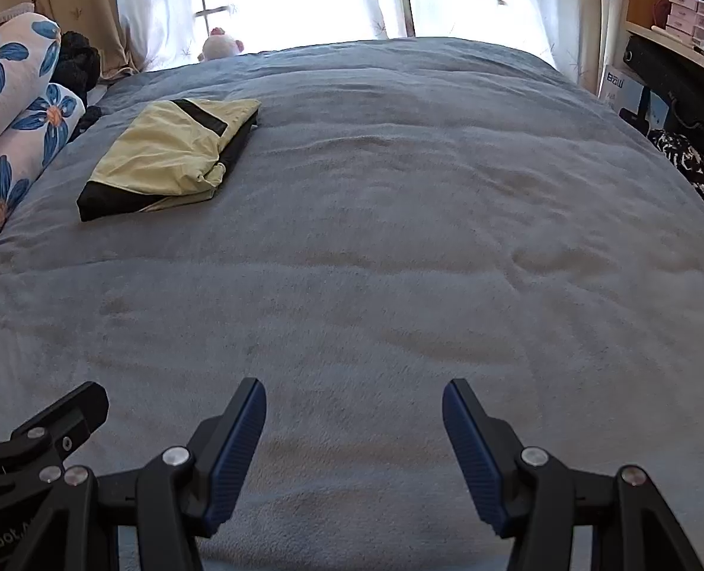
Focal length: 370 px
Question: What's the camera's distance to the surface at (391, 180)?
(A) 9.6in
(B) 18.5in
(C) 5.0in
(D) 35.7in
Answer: B

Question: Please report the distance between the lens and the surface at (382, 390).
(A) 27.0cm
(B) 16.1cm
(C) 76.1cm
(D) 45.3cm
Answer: A

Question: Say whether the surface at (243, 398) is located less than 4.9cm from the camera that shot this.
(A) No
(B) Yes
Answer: A

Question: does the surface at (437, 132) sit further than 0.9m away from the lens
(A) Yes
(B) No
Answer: B

